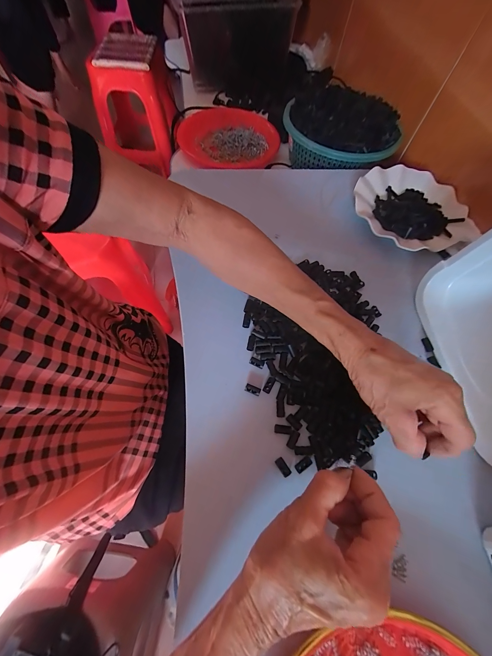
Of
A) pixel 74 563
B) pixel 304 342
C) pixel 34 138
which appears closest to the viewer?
pixel 34 138

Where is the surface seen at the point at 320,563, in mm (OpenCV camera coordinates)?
(46, 146, 156)

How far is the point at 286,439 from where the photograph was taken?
0.900ft

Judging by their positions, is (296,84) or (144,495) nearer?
(144,495)

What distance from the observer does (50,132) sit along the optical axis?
6.44 inches

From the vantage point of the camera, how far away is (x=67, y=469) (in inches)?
9.14

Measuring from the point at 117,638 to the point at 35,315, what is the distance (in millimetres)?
671

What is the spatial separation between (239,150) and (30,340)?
0.606m

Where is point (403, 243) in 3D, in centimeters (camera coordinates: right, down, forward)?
(24.0, -12.9, 38.7)

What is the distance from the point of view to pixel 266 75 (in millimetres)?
720

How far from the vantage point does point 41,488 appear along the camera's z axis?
200 millimetres

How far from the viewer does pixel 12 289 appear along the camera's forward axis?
6.75 inches

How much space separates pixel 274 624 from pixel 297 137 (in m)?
0.641

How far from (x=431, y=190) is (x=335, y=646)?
59.6 cm

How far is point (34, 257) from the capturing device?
0.184 m

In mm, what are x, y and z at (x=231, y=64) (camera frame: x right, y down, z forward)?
(-47, -838, 805)

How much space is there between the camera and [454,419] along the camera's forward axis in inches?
7.79

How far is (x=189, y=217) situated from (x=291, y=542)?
0.278 m

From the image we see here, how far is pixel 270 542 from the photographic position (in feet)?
0.556

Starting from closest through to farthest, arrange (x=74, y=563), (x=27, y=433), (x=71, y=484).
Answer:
1. (x=27, y=433)
2. (x=71, y=484)
3. (x=74, y=563)

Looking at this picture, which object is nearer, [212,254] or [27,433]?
[27,433]

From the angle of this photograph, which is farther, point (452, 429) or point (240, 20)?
point (240, 20)

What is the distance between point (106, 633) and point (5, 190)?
2.459 ft
